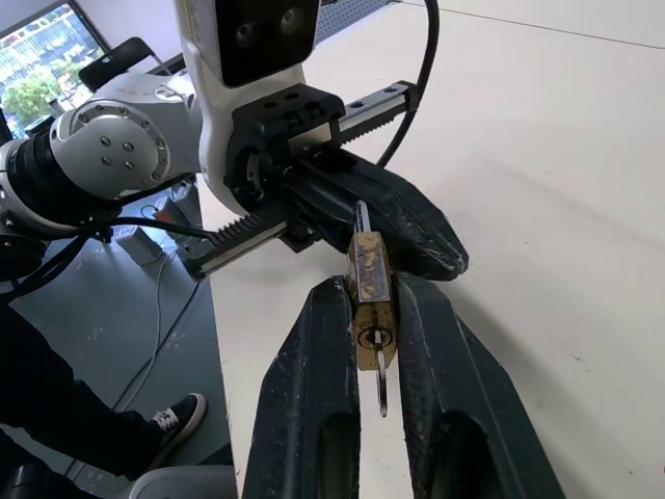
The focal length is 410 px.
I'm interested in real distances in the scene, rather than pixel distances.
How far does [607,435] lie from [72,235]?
12.11 inches

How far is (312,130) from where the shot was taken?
6.42 inches

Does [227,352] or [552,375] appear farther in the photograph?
[227,352]

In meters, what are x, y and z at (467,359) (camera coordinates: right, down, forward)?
(0.023, 0.018, 0.068)

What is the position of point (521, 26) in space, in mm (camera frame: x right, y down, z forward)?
(200, -231, 417)

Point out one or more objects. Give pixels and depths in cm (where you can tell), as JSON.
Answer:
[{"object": "key", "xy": [380, 385]}, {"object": "brass padlock", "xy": [368, 282], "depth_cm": 9.1}]

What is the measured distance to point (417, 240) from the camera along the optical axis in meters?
0.114

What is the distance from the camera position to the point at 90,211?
260 millimetres

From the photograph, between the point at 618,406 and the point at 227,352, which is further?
the point at 227,352

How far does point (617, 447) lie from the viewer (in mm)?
148

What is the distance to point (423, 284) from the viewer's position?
0.087 metres

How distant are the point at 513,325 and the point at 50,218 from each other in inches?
10.79

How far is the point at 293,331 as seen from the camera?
0.076 metres

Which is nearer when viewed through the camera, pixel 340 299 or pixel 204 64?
pixel 340 299

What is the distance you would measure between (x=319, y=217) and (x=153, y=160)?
130mm

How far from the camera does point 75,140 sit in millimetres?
222

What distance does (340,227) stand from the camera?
0.139m

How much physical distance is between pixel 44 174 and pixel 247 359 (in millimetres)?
161
